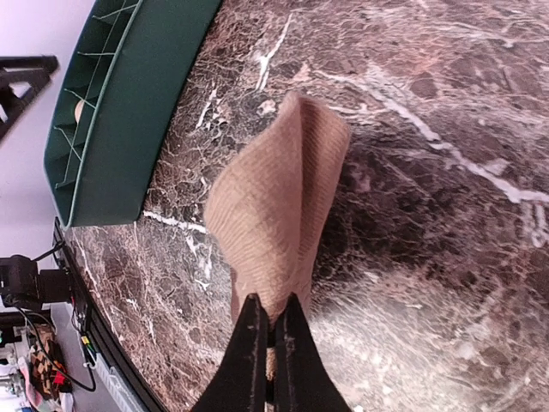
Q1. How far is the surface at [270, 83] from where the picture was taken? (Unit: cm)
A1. approximately 20.7cm

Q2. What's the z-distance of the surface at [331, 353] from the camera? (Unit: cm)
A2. approximately 16.4cm

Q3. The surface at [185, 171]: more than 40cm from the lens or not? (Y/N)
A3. N

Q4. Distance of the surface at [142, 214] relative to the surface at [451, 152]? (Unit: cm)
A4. approximately 29.2cm

